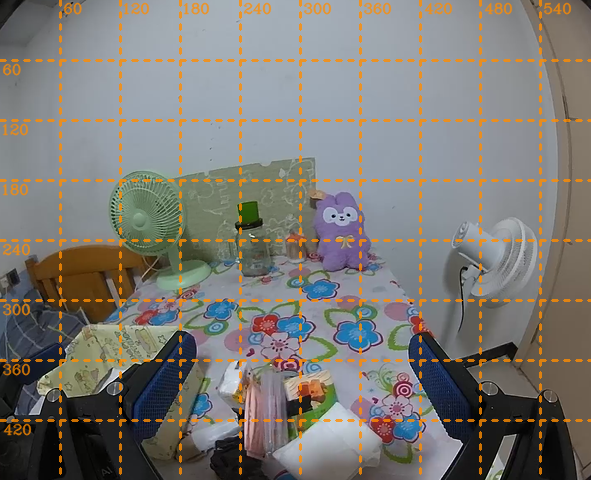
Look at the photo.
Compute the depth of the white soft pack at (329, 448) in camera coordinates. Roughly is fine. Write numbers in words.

seventeen centimetres

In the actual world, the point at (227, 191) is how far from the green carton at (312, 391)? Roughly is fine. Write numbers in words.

sixty-three centimetres

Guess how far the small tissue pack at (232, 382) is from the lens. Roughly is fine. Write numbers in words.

twenty-three centimetres

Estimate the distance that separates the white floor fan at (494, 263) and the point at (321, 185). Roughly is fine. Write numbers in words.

fifty-six centimetres

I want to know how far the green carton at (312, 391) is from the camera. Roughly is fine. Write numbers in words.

twenty-three centimetres

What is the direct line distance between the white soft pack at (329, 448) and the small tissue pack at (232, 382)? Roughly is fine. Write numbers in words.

twelve centimetres

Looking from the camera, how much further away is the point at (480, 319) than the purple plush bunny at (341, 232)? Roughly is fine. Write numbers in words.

twenty-five centimetres

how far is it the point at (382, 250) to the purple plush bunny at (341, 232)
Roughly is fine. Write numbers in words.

twenty-two centimetres

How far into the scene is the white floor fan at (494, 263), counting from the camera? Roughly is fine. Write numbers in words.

fifty-seven centimetres

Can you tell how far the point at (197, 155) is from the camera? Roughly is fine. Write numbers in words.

seventy centimetres

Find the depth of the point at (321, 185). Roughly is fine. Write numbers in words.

seventy-three centimetres

